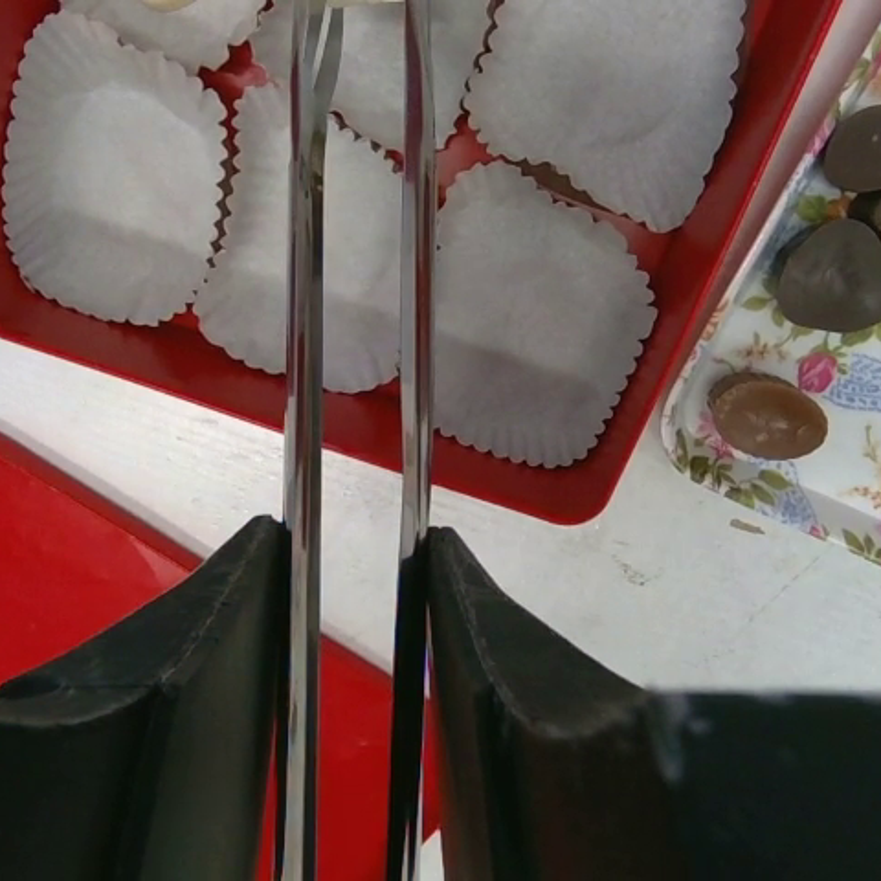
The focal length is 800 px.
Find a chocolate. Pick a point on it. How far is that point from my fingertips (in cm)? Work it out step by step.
Where the fingertips would meet: at (355, 540), depth: about 14.9 cm
Chocolate: at (876, 145), depth: about 21.6 cm
Forward = object depth - fingertip depth = 21.6 - 14.9 = 6.7 cm
Right of the fingertips: about 14.1 cm
Down from the fingertips: about -10.0 cm
Total distance = sqrt(forward^2 + right^2 + down^2) = sqrt(6.7^2 + 14.1^2 + (-10.0)^2) = 18.5 cm
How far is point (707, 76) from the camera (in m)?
0.22
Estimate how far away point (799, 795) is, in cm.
3.0
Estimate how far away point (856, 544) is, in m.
0.26
